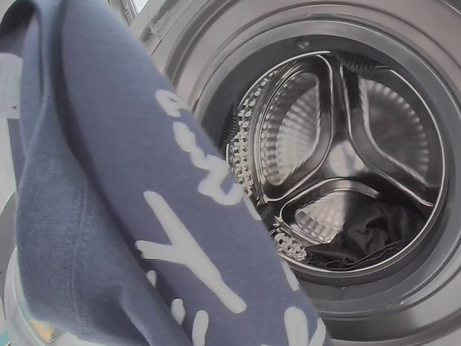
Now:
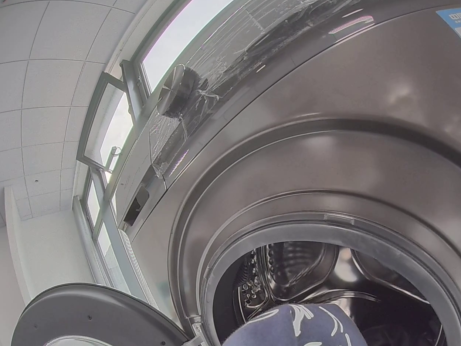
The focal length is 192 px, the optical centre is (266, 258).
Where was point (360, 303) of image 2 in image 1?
[357, 199]
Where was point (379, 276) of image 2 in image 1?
[379, 163]
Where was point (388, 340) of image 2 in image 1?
[385, 214]
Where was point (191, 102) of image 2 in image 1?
out of view
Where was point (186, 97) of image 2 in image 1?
out of view
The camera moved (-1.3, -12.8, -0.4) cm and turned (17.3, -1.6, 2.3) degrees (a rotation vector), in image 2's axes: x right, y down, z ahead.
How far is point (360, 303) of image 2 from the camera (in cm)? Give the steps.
In image 1: (357, 199)
Lens distortion: too large to triangulate
Estimated depth: about 42.2 cm
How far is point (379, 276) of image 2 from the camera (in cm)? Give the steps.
In image 1: (379, 163)
Lens distortion: too large to triangulate
Estimated depth: about 38.6 cm
